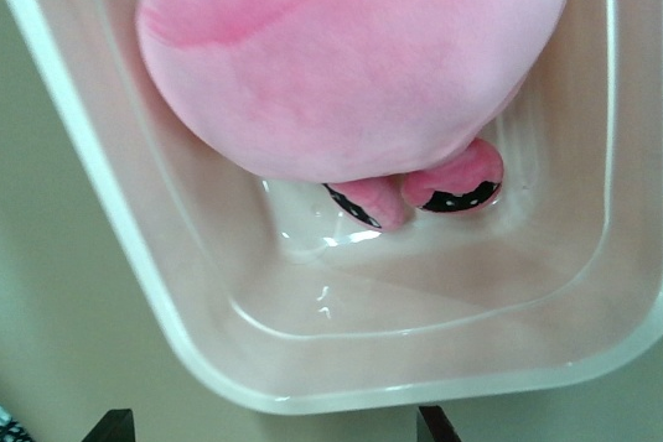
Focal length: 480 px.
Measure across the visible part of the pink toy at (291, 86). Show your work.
Real span ≈ 13.9 cm
Opposite edges: (158, 86), (518, 86)
Span in the image = 518 - 158 = 360 px
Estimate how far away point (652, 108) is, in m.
0.16
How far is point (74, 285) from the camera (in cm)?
40.7
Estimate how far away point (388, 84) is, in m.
0.17
